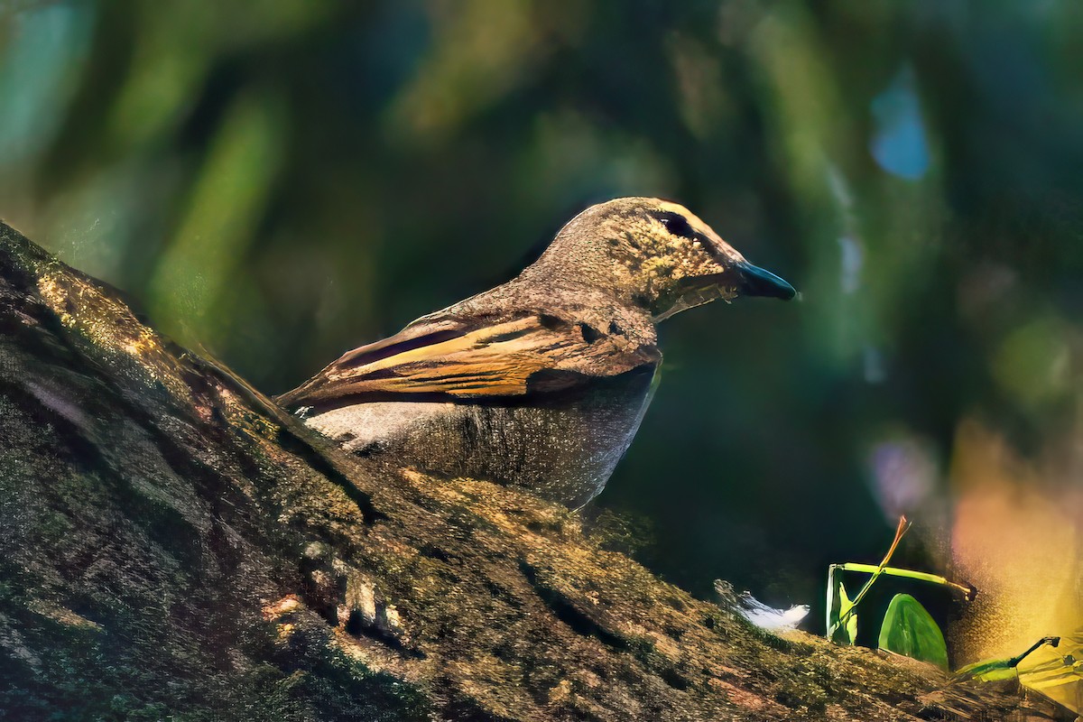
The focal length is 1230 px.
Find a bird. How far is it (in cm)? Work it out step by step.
Location: (536, 357)
Endpoints: (346, 448), (740, 254)
Apparent size = √((740 − 346)² + (448 − 254)²) = 439 px
True size ≈ 11.0 cm
Distance = focal length × true size / apparent size = 1230 × 11.0 / 439 = 30.8 cm
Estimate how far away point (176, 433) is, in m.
0.231
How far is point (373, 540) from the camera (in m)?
0.241
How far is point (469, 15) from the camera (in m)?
0.317
